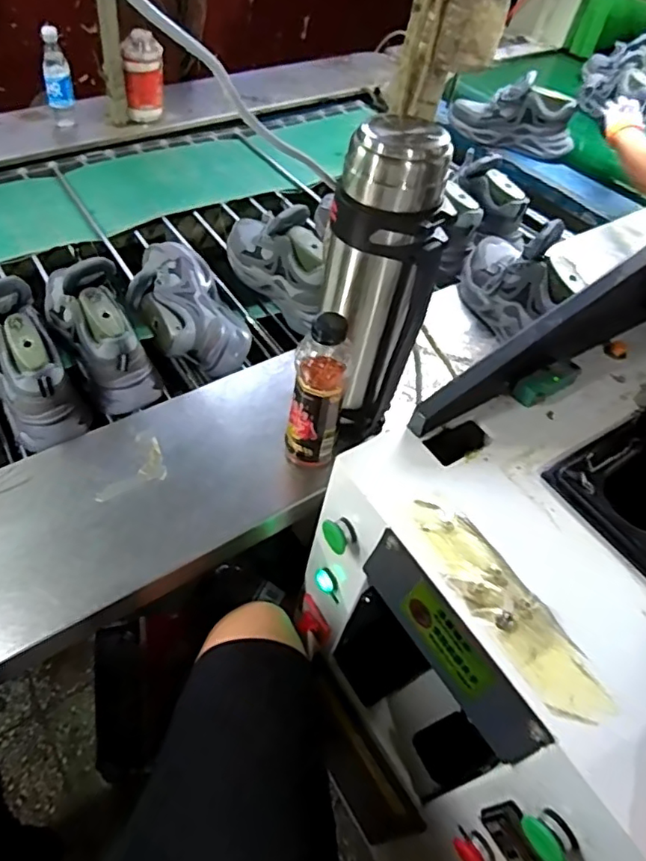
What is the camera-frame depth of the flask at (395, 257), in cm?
67.3
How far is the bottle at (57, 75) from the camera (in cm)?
128.8
